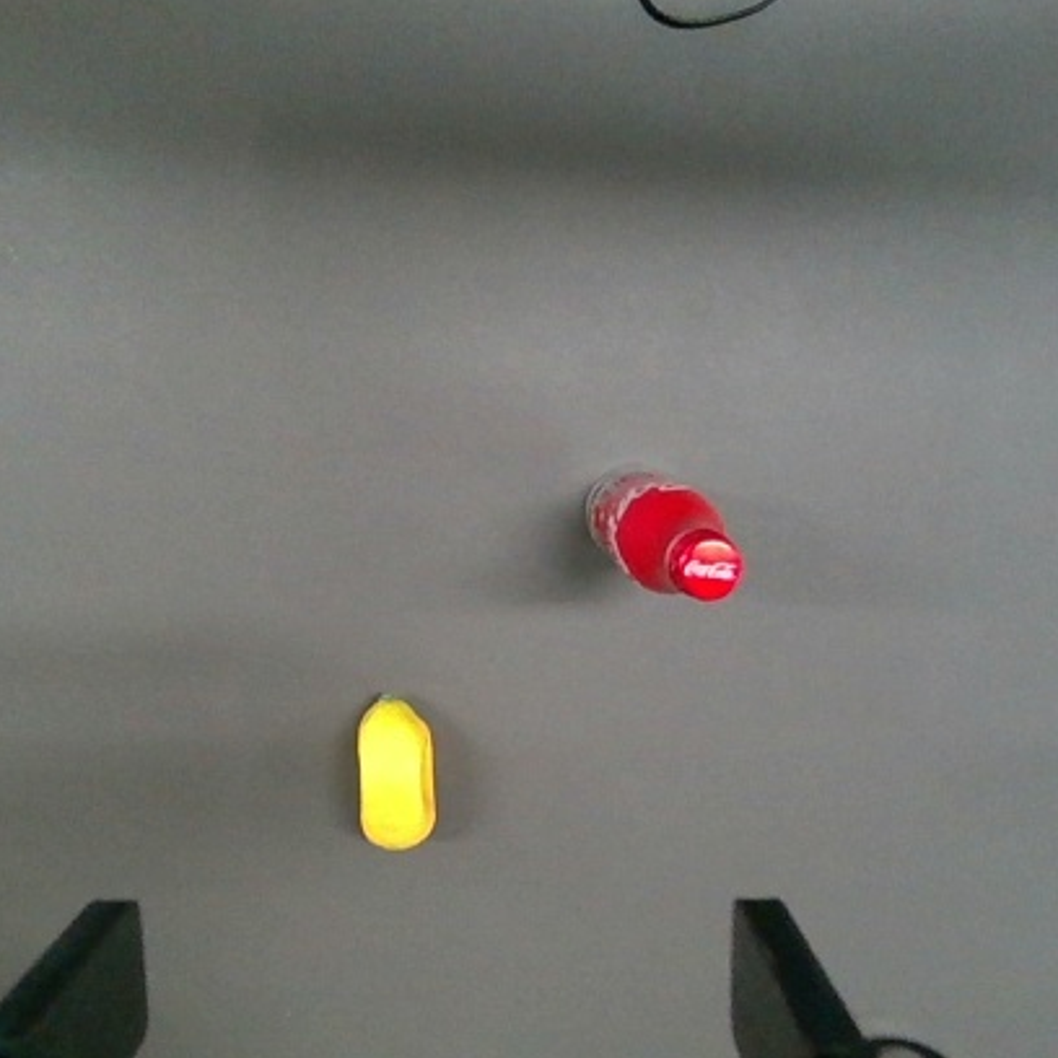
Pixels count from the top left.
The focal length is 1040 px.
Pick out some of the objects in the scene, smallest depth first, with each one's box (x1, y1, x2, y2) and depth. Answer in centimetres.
red soda bottle: [586, 469, 744, 602]; 45.8 cm
yellow plastic object: [358, 695, 436, 851]; 56.7 cm

